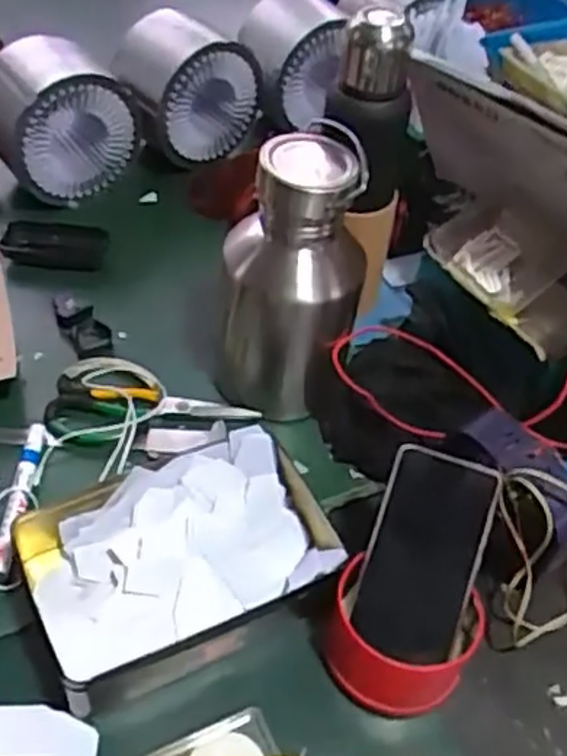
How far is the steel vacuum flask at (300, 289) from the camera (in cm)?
72.9
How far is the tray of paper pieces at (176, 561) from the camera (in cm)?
62.2
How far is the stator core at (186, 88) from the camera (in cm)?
97.7
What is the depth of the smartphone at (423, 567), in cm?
60.1
